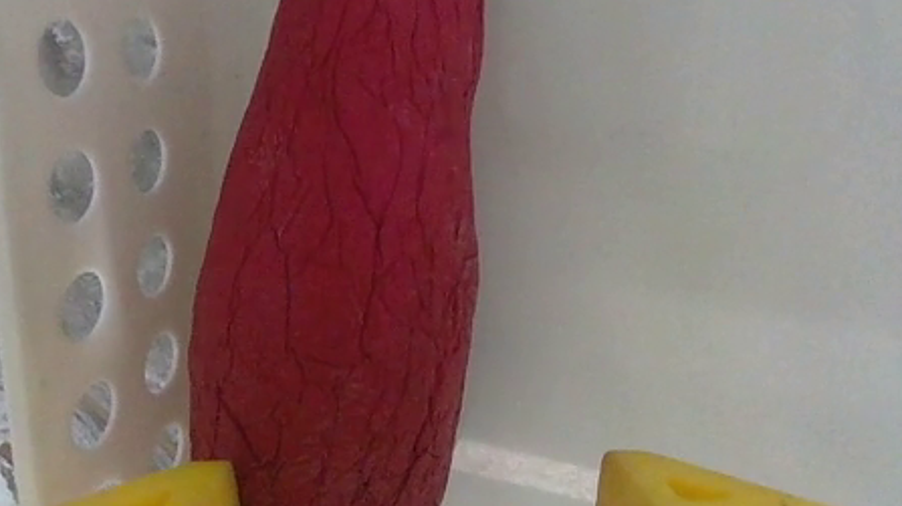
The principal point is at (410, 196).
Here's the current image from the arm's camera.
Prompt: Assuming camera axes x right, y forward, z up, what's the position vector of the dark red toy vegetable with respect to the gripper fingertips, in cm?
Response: (-0.9, -0.8, 2.6)

